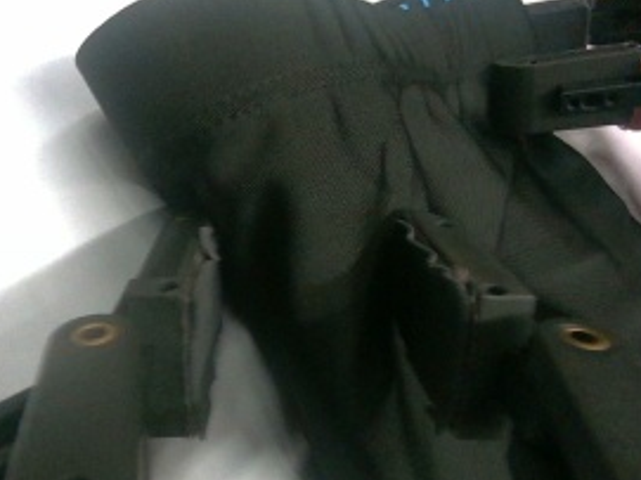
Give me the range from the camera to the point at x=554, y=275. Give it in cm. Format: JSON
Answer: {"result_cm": 20.1}
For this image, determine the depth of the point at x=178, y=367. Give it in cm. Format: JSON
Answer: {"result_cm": 7.4}
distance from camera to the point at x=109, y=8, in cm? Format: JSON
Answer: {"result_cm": 13.0}
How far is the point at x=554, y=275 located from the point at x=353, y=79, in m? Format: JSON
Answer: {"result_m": 0.123}
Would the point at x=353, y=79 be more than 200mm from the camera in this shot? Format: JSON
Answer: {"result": false}
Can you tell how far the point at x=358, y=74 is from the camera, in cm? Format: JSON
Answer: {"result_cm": 12.4}
